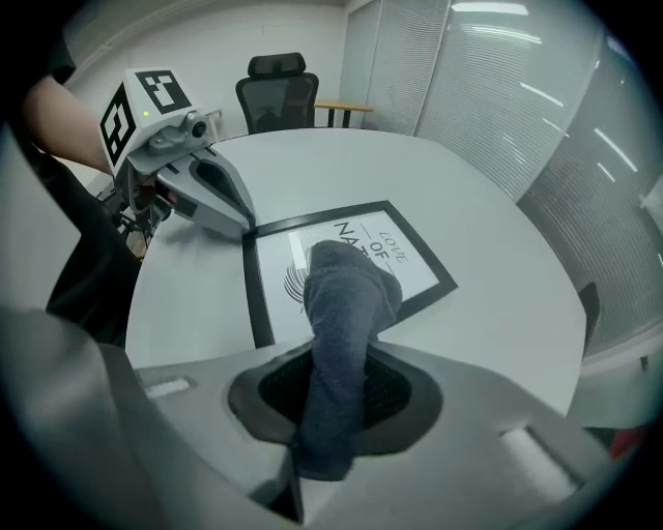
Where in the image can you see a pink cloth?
Not found.
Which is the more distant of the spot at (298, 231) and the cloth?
The spot at (298, 231).
